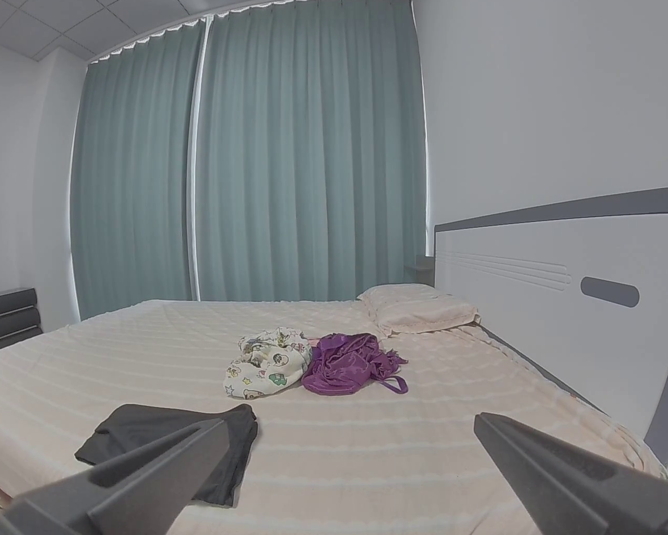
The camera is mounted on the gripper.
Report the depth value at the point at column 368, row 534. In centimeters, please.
24.6cm, roughly.

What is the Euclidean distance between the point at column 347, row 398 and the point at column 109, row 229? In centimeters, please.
~265.0cm

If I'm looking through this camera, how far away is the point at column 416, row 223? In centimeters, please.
Estimated at 194.6cm.

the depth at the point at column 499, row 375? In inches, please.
24.3in.

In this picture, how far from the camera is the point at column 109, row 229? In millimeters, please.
2065mm from the camera.

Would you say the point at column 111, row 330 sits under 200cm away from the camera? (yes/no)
yes

